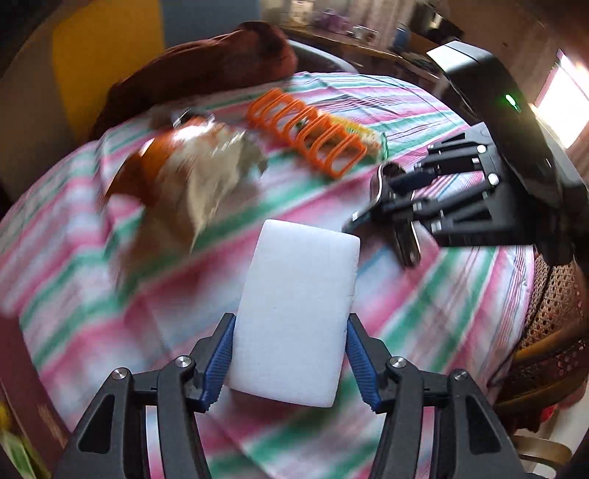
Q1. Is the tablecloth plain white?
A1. No, it's striped.

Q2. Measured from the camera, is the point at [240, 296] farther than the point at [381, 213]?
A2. no

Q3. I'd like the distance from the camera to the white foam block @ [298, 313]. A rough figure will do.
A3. The distance from the camera to the white foam block @ [298, 313] is 111 mm.

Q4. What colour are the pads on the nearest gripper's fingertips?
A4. They are blue.

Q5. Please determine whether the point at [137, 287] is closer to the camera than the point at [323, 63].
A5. yes

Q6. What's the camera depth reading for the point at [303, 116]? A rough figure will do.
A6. The distance from the camera to the point at [303, 116] is 197 mm.

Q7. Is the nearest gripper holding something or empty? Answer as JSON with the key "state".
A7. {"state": "holding something"}

